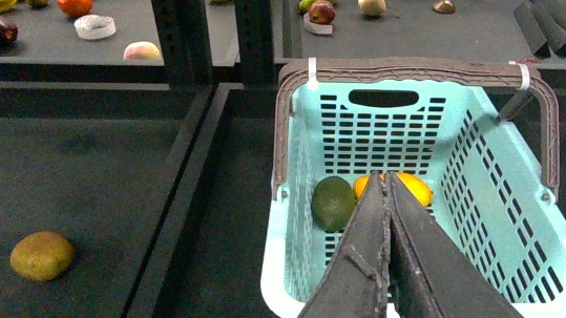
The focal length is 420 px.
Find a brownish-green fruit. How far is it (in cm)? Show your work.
Pixel: (42, 255)
Edges: (24, 238), (61, 274)
Size in the image = √((61 - 24)² + (274 - 238)²) = 52 px
Real size ≈ 6.9 cm
Depth = focal length · real size / size in the image = 420 · 6.9 / 52 = 55.7 cm
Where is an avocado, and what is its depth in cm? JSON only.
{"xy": [334, 204], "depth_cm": 57.5}
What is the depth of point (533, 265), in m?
0.41
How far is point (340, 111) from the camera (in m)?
0.62
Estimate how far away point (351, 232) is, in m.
0.08
